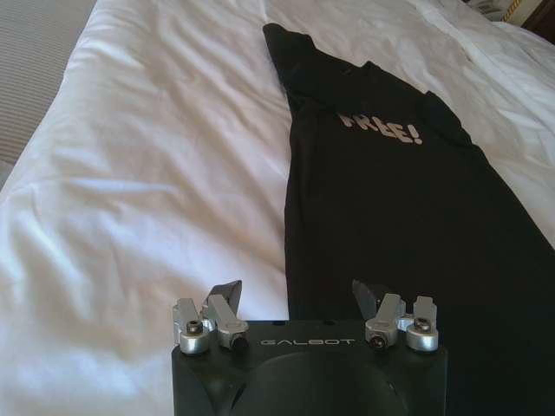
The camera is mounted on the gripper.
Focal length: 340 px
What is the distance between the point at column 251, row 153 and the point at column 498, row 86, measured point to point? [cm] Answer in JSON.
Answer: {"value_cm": 98.6}
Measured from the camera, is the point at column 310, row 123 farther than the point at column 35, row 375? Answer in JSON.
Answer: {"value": true}
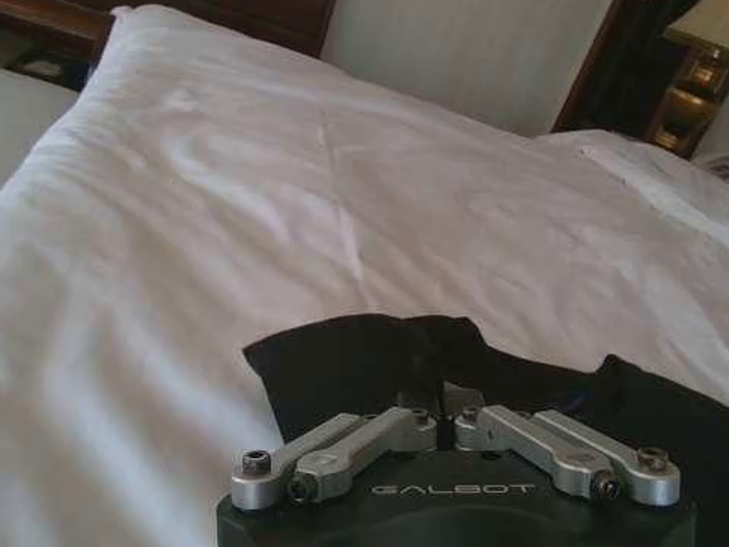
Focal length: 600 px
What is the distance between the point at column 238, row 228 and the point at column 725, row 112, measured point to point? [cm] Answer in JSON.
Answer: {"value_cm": 252.8}
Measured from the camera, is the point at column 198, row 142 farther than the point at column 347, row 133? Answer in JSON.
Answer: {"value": false}
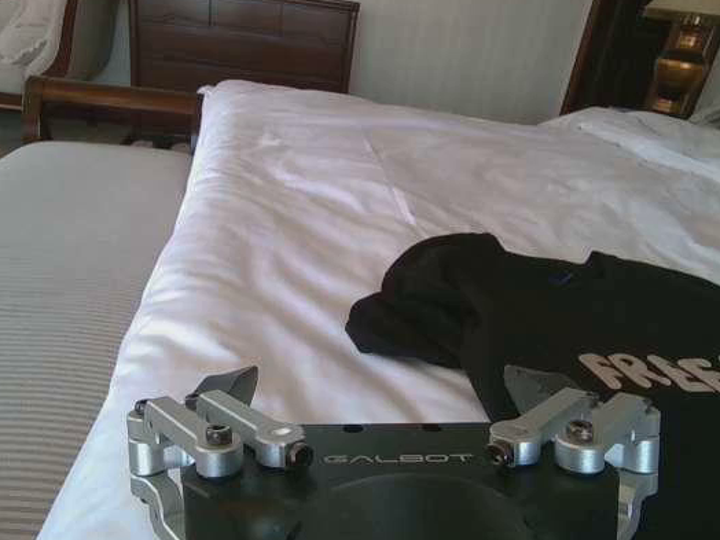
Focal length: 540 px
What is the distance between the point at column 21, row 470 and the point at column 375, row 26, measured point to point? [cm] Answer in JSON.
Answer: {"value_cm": 327.5}
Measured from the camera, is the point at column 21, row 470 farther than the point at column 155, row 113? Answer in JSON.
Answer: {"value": false}
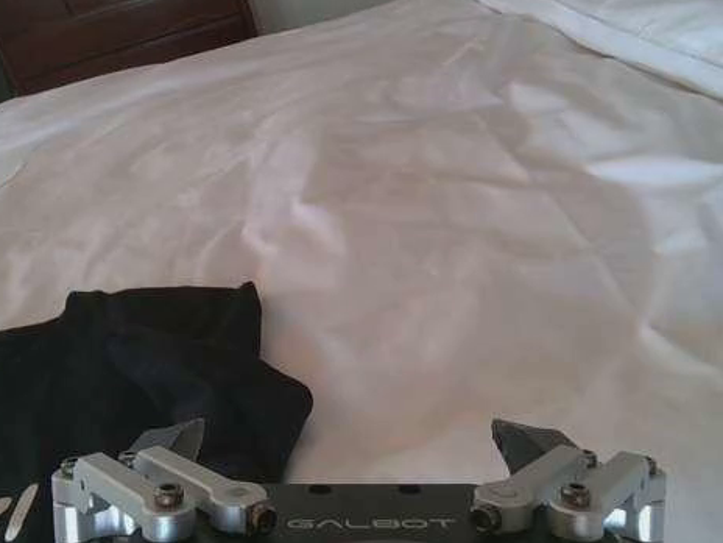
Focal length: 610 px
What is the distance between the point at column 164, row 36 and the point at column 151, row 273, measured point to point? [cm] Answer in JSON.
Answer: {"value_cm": 248.1}
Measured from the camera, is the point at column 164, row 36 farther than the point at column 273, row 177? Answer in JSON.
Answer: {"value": true}
